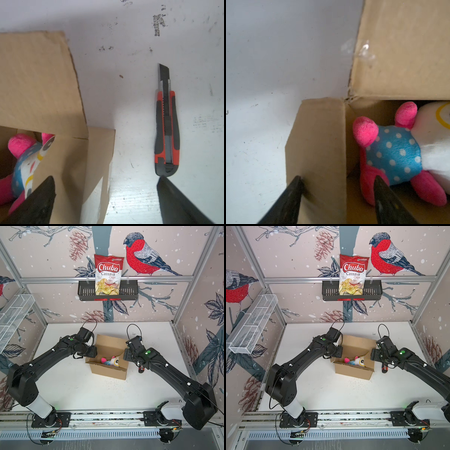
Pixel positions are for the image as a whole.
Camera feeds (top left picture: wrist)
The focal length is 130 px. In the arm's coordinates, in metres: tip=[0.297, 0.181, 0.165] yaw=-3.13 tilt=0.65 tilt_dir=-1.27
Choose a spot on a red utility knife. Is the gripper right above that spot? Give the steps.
Red utility knife: pixel (167, 126)
Going straight down, the gripper lands at: (122, 150)
Error right in the image ≈ 0.079 m
Error up in the image ≈ 0.042 m
Image right, in the arm's axes = (cos(yaw), sin(yaw)) = (cos(-3.13), sin(-3.13)) = (-1.000, -0.012)
Image up, in the arm's axes = (-sin(yaw), cos(yaw)) = (0.012, -1.000)
Move = error right × image right + error up × image up = 0.079 × (-1.000, -0.012) + 0.042 × (0.012, -1.000) = (-0.078, -0.043) m
New position = tip + move = (0.297, 0.181) + (-0.078, -0.043) = (0.219, 0.138) m
Length of the move = √((-0.078)² + (-0.043)²) = 0.089 m
Lined up (within 0.02 m)? 0.089 ≥ 0.02, so no
